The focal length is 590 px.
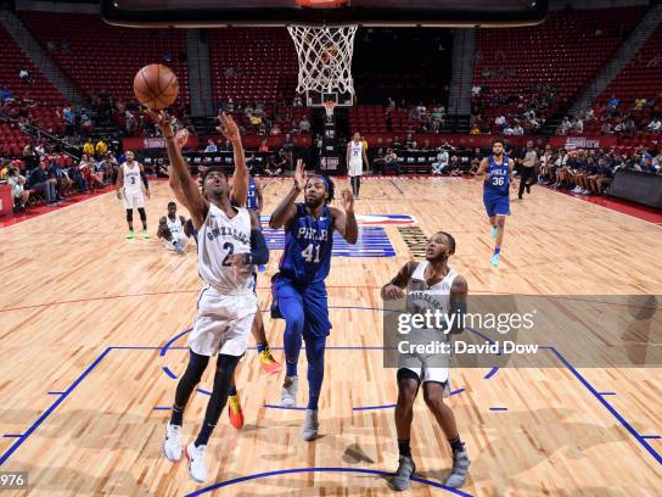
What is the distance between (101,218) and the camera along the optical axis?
1450 centimetres

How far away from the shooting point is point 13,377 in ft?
18.0

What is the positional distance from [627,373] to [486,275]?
3506mm

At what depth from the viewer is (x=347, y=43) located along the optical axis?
1262 centimetres

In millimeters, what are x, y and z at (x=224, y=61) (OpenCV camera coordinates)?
(-5457, -9569, 30155)

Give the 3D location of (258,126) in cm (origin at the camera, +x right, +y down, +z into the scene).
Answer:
(-319, -539, 2598)

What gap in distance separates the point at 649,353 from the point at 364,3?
8.09 meters

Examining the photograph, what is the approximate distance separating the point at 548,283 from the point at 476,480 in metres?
5.33

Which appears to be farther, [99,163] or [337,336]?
[99,163]

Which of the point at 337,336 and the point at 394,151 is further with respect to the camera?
the point at 394,151

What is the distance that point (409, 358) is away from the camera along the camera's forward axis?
12.5ft

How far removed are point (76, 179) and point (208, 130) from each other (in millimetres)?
10070

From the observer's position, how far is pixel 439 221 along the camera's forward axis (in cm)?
1394

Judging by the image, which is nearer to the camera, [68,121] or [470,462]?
[470,462]

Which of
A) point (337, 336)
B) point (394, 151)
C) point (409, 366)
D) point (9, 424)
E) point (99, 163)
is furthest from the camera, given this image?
point (394, 151)

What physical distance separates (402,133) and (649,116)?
9.83m

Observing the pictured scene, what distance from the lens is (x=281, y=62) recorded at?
3013cm

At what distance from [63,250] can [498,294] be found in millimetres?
7887

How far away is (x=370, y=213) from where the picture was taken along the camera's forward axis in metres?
14.8

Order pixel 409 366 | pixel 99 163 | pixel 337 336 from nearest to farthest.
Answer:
pixel 409 366 < pixel 337 336 < pixel 99 163

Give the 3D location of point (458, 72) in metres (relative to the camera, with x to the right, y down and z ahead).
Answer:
(6.44, -8.91, 30.12)

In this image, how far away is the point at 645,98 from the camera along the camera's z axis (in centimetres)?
2583

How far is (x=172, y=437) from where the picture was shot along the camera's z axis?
393cm
